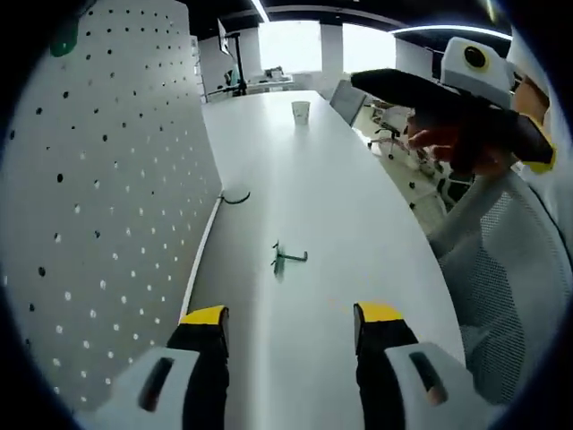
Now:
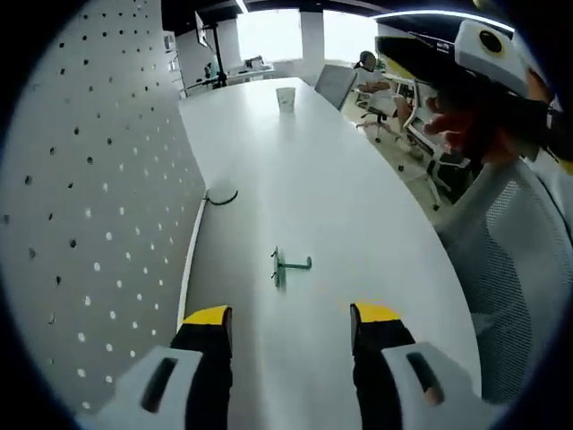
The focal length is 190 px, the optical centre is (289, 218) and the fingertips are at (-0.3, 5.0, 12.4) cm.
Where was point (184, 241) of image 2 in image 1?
[195, 242]
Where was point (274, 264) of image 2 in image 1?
[275, 254]
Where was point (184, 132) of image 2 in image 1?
[206, 133]
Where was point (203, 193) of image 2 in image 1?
[219, 192]
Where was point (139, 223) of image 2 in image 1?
[155, 223]
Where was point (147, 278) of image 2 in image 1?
[157, 272]
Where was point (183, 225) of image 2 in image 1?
[195, 228]
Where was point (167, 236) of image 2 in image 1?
[179, 238]
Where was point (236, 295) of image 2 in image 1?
[240, 293]
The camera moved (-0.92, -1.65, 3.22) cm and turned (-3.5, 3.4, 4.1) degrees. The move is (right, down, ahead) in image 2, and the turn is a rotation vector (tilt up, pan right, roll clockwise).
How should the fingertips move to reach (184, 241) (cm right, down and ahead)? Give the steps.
Same point in image 1: (195, 242)
Lens distortion: too large to triangulate
Depth ≈ 21.7 cm
Right of the camera ≈ -13.5 cm
Down from the camera ≈ 2.9 cm
From the fingertips = (right, down, depth) - fingertips = (-13.5, 2.9, 21.7) - (-0.3, 5.0, 12.4) = (-13.2, -2.1, 9.3) cm
Would closing now pinch that exact spot? no
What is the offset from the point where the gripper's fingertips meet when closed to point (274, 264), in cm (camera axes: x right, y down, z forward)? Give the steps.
Same point in image 1: (275, 254)
Lens distortion: small
Without the rotation = (275, 254) rotated by (3.5, -3.4, -4.1) degrees = (266, 244)
Parallax in y = 244 - 264 = -20 px
Pixels from centre = 244 - 218 = 26 px
Depth = (focal length * move down - pixels from centre * move ahead) / parallax = (190 * (-1.65) - 26 * 3.22) / (-20) = (-313.5 - 83.72) / (-20) = -397.22 / (-20) = 19.9 cm
Right of the camera = (x - centre x) * depth / focal length = (274 - 289) * 19.9 / 190 = -1.6 cm
Down from the camera = (y - centre y) * depth / focal length = (264 - 218) * 19.9 / 190 = 4.8 cm
From the fingertips = (right, down, depth) - fingertips = (-1.6, 4.8, 19.9) - (-0.3, 5.0, 12.4) = (-1.3, -0.2, 7.5) cm
Would closing now pinch that exact spot? no
